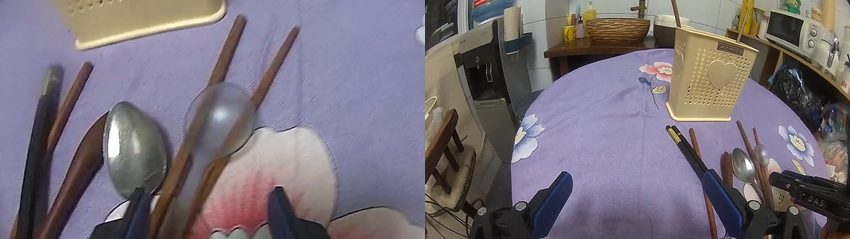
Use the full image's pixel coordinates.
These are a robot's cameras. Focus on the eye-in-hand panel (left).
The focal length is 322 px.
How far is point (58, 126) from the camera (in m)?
0.203
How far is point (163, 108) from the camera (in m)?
0.195
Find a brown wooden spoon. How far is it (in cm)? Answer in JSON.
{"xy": [83, 163], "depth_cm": 16.8}
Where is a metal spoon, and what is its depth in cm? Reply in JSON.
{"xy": [134, 150], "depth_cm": 15.8}
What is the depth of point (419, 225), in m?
0.116
